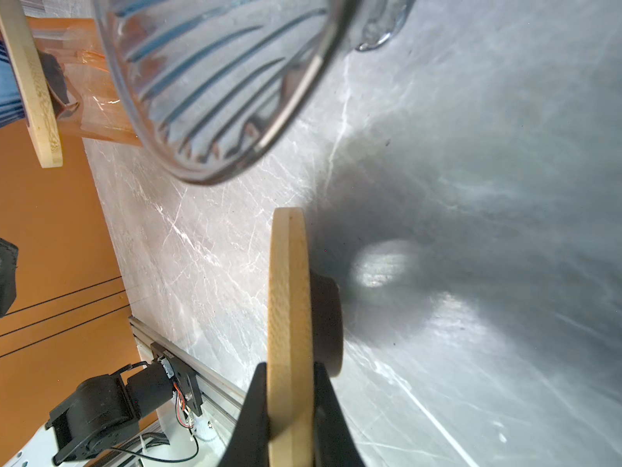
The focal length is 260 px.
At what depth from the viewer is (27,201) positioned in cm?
52.8

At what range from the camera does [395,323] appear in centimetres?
13.3

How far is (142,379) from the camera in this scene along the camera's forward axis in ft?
1.345

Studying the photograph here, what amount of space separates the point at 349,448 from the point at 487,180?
88 millimetres

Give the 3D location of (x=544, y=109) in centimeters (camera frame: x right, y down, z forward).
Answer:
(6.9, -3.5, 8.1)

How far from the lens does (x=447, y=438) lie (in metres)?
0.129

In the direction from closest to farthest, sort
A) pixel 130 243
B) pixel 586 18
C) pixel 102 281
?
pixel 586 18 → pixel 130 243 → pixel 102 281

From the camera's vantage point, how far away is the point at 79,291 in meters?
0.593

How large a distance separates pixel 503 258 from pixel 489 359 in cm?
4.0

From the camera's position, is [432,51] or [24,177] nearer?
[432,51]

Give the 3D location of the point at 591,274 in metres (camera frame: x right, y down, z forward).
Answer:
(0.084, 0.011, 0.084)

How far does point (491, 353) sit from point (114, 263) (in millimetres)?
785

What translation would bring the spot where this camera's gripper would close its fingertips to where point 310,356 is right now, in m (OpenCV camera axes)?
(0.006, -0.017, -0.024)

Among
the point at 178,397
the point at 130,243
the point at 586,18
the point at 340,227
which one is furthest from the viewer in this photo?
the point at 130,243

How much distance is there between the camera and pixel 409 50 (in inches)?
3.91

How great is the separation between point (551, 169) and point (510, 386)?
76 mm

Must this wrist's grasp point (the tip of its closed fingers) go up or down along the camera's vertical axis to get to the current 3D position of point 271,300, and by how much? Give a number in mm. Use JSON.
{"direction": "up", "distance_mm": 29}

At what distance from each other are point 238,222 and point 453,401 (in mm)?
167

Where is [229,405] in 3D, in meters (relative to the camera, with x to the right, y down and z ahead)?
(-0.098, 0.192, 0.314)

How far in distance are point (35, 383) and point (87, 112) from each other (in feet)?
2.219

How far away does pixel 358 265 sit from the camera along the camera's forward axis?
13.9cm

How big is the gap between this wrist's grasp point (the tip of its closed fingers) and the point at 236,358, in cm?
20.1

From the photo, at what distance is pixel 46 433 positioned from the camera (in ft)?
1.081

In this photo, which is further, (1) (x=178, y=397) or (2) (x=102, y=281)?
(2) (x=102, y=281)

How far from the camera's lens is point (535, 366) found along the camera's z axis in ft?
0.325

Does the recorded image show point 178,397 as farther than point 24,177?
No

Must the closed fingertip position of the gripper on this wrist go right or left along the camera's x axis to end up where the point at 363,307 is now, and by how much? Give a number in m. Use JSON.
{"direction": "right", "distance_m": 0.034}
